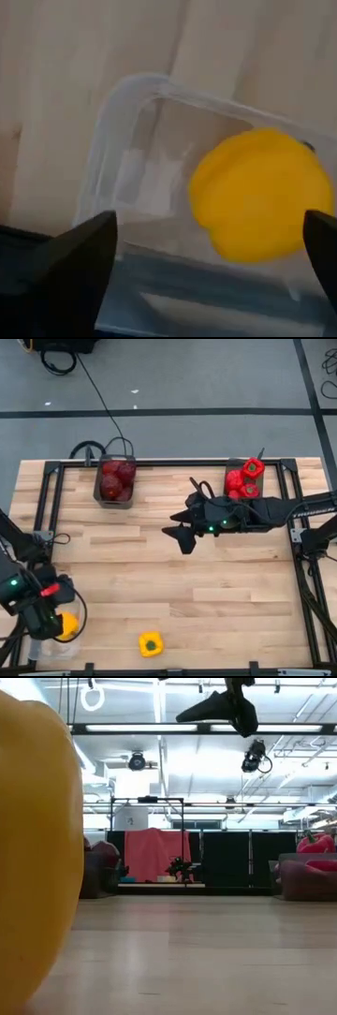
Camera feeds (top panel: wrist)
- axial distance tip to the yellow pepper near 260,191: 0.058 meters
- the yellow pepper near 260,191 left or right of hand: right
